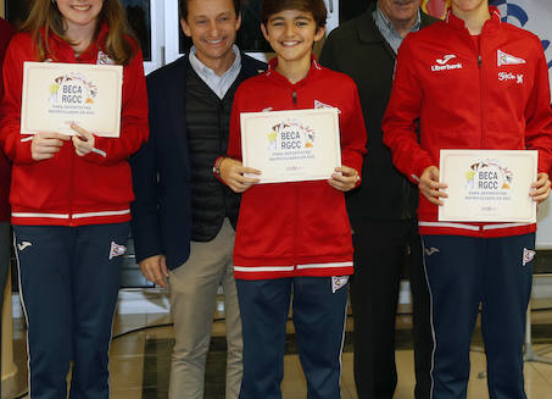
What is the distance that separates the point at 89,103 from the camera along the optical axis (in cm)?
311

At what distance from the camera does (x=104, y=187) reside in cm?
323

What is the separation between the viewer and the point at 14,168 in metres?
3.25

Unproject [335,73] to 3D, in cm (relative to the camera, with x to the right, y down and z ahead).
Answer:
(19, -40, 326)

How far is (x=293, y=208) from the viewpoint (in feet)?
10.4

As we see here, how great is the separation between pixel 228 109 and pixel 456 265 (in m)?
0.89

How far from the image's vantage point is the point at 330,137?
307cm

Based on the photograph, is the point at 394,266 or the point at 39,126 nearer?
the point at 39,126

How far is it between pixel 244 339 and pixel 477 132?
3.18 feet

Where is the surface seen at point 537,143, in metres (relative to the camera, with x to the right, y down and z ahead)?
(0.83, -0.18, 3.21)

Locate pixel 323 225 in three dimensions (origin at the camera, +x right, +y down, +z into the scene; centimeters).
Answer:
(15, 8, 320)

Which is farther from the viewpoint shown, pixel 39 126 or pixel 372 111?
pixel 372 111

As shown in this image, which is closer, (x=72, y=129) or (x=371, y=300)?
(x=72, y=129)

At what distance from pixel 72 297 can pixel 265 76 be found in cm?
91

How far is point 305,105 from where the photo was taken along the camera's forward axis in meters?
3.19

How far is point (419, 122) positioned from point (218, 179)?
2.23 feet

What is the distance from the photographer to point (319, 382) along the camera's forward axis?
328 centimetres

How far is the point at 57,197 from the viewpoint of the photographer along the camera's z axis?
3.19 m

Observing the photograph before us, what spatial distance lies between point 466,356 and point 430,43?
100cm

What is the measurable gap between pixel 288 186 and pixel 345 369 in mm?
1980

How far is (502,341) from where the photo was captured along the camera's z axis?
127 inches
